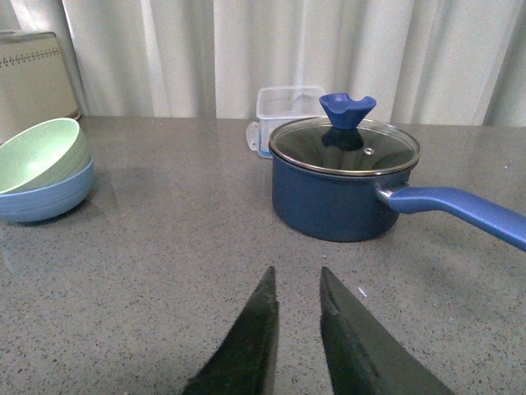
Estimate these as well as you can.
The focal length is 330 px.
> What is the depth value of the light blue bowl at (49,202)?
Depth: 37 centimeters.
